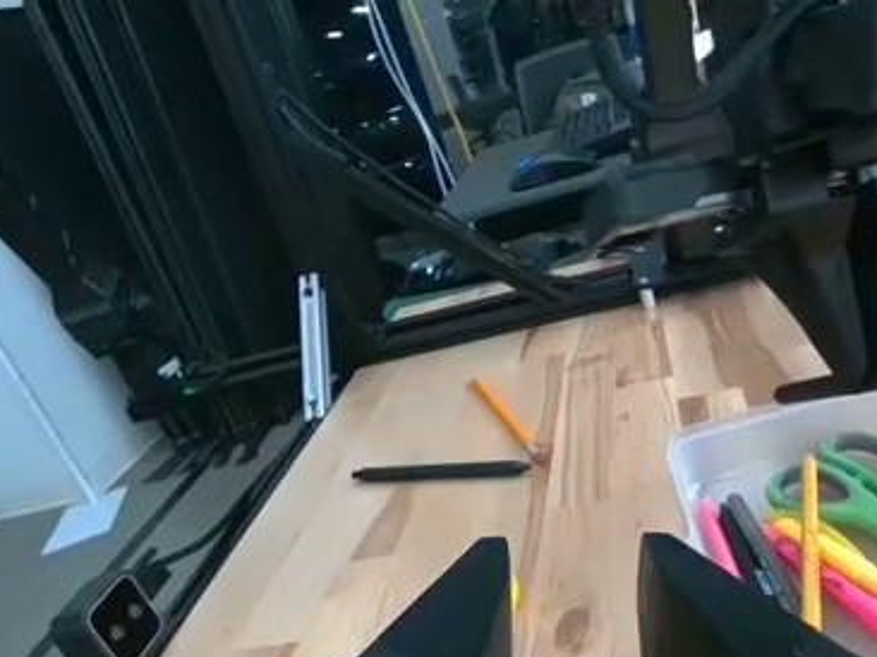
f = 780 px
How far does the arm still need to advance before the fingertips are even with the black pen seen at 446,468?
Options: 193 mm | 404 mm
404 mm

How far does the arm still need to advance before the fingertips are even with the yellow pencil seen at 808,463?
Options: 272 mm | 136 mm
272 mm

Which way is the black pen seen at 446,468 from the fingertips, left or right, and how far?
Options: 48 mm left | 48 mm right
48 mm left

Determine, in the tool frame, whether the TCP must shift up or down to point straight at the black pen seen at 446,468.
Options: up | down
down

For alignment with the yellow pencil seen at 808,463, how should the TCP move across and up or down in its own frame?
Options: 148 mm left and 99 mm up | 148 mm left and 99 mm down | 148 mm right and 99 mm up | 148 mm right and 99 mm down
148 mm right and 99 mm down

